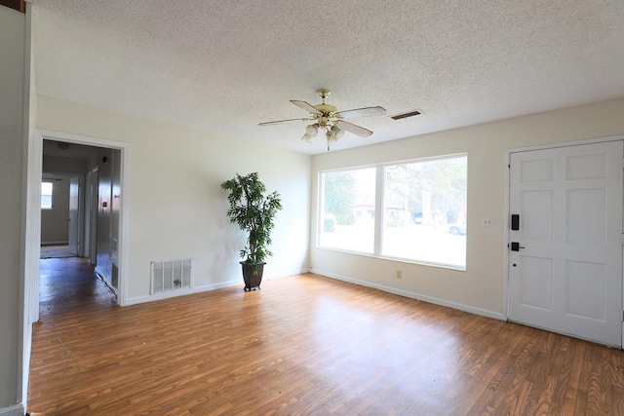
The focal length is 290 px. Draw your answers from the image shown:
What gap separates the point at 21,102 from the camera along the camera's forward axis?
1.85 metres

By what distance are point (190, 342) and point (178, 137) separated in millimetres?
2987

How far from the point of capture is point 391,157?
5.08 m

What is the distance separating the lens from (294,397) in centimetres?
215

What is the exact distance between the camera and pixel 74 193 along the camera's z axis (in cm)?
848

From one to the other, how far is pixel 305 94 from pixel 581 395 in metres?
3.52

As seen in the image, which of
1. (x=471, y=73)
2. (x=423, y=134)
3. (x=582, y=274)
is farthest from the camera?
(x=423, y=134)

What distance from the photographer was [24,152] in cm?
185

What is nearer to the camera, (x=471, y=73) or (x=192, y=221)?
(x=471, y=73)

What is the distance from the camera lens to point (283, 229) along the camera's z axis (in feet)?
19.4

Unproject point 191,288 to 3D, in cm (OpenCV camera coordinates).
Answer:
(-191, 128, 467)

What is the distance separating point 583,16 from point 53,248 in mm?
12074

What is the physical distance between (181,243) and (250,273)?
1166 mm

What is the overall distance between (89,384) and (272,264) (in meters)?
3.63

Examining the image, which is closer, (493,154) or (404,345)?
(404,345)

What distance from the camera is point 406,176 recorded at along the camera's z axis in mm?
5000

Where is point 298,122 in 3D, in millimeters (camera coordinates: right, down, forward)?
(-184, -1199, 4113)

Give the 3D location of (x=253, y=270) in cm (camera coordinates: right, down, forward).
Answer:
(-97, 103, 484)

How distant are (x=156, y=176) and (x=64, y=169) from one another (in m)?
5.17

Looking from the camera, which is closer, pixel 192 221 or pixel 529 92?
pixel 529 92

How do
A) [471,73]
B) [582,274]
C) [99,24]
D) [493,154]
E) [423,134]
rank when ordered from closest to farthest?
[99,24] → [471,73] → [582,274] → [493,154] → [423,134]

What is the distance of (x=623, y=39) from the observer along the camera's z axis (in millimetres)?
2061

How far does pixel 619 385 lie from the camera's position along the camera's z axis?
2.38 metres
